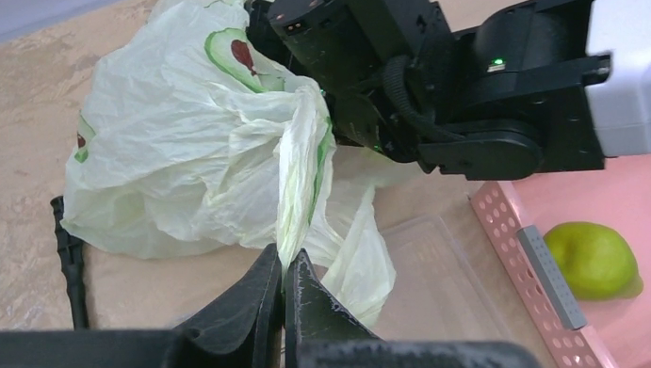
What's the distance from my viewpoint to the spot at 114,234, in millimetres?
315 mm.

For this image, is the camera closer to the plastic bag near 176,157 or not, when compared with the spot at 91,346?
No.

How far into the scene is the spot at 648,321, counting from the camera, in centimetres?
37.9 cm.

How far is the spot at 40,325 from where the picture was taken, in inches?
13.3 in.

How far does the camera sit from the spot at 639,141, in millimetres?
171 mm.

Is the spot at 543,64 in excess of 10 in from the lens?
No.

